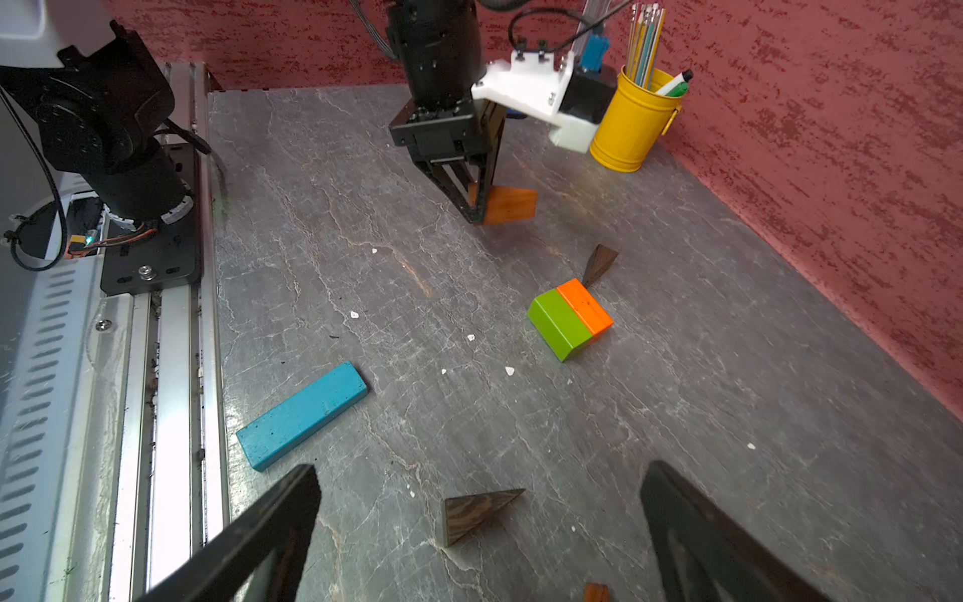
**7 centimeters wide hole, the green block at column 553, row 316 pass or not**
Yes.

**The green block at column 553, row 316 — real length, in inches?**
2.4 inches.

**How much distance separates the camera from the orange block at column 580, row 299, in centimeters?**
34.9 centimeters.

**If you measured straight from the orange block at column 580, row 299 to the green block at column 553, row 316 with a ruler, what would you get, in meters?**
0.039 meters.

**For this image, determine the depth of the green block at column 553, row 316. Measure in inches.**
13.1 inches.

